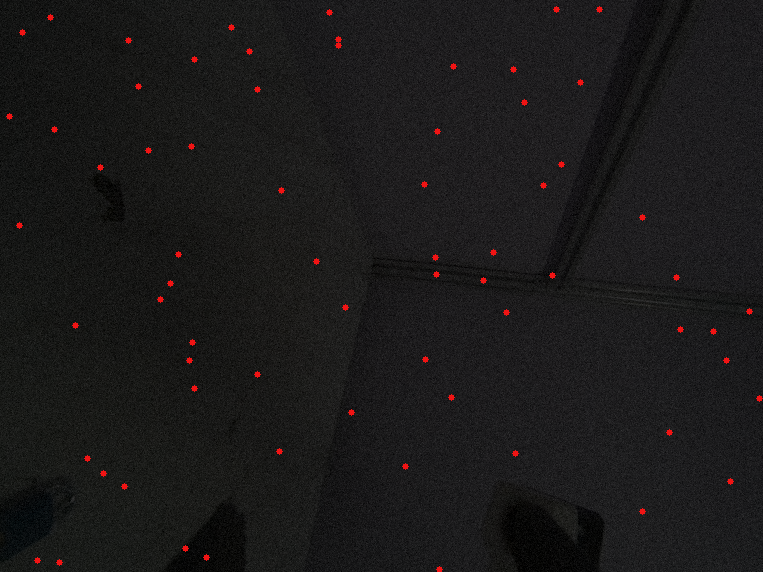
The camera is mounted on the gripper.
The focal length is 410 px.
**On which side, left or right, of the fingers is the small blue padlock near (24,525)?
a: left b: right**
a

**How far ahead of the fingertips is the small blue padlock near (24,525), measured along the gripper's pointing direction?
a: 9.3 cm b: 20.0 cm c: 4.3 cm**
a

